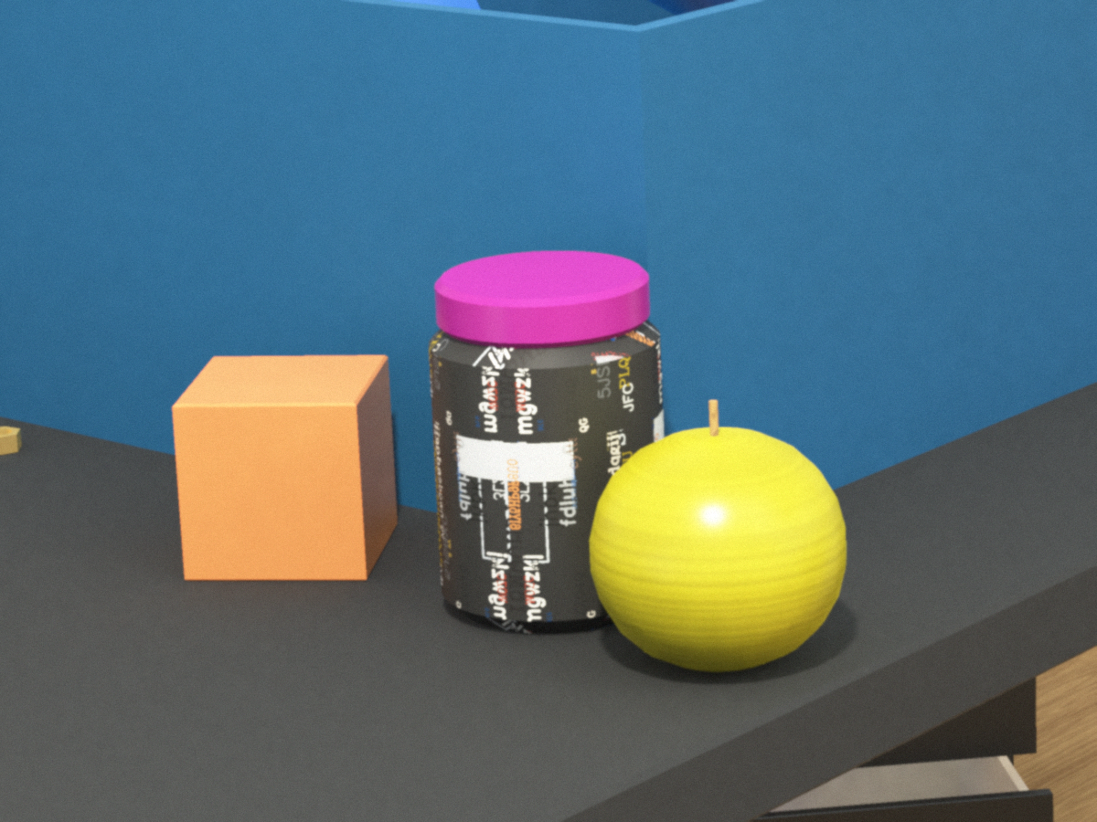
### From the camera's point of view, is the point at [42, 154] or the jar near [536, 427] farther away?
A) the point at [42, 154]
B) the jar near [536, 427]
A

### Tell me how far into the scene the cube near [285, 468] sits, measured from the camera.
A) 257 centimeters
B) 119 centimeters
B

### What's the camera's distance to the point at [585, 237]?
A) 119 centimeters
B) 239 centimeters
A

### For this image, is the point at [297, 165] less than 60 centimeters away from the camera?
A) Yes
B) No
B

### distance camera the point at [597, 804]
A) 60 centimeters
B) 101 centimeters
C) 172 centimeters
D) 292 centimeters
B

